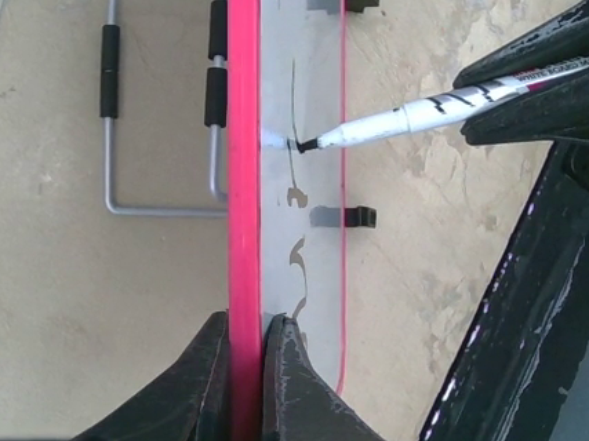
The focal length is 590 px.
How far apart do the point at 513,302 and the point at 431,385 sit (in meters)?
0.10

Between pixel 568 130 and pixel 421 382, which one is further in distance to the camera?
pixel 421 382

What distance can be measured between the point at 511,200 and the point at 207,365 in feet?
1.36

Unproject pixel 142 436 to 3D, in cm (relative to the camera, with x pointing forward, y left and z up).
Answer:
(7.7, 2.0, -2.9)

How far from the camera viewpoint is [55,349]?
33.5 centimetres

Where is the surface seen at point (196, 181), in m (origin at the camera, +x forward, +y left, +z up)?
(0.369, 0.061, 0.024)

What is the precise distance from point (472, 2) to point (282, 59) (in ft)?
1.21

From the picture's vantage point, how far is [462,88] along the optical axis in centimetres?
18.4

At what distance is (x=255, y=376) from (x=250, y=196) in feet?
0.12

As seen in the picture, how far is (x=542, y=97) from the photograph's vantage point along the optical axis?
172mm

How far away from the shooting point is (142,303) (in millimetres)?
355

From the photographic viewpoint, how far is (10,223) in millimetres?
326

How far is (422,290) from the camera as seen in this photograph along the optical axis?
439 mm

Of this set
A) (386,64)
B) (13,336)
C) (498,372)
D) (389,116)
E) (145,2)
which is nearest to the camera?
(389,116)

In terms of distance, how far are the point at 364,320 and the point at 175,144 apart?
178mm

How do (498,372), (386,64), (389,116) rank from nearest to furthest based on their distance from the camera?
(389,116)
(386,64)
(498,372)

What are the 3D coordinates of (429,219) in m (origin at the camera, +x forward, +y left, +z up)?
(0.442, -0.100, 0.000)

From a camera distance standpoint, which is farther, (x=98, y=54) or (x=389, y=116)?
(x=98, y=54)

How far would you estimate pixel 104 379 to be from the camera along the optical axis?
1.135ft

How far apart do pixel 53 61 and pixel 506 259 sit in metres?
0.35

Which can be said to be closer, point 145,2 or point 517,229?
point 145,2

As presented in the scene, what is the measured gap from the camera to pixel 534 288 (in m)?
0.48

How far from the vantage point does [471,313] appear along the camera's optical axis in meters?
0.46
